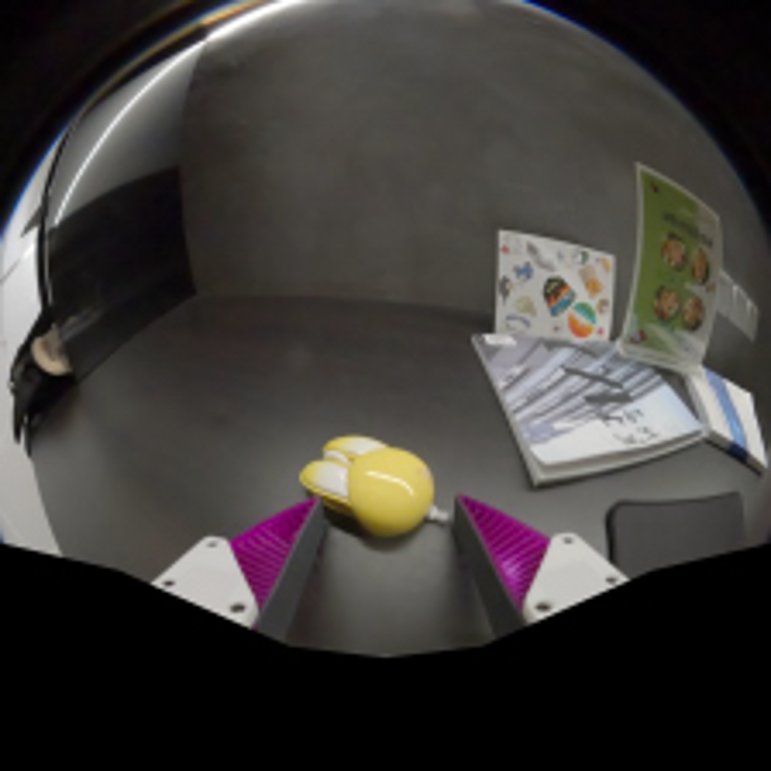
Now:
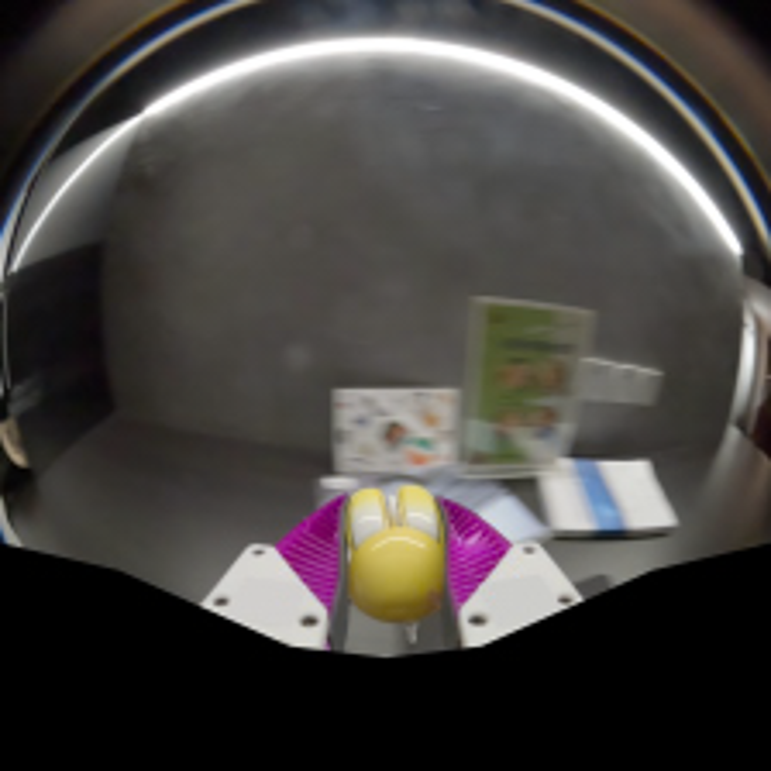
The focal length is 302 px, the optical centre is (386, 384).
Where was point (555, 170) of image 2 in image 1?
out of view
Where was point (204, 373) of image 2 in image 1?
[321, 223]
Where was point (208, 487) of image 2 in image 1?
[325, 344]
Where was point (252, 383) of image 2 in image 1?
[385, 230]
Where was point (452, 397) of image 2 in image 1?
[609, 264]
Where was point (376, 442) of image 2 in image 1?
[539, 300]
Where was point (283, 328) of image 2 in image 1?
[427, 167]
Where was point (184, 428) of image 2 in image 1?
[288, 294]
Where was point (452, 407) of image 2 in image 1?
[609, 276]
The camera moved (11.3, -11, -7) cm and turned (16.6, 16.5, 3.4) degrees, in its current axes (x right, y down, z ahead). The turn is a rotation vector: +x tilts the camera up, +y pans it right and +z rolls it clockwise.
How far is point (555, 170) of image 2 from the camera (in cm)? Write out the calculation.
In image 1: out of view, so can't triangulate
Depth ≈ 40.4 cm
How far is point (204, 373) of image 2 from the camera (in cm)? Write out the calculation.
In image 1: (321, 223)
Lens distortion: too large to triangulate
Depth ≈ 54.9 cm
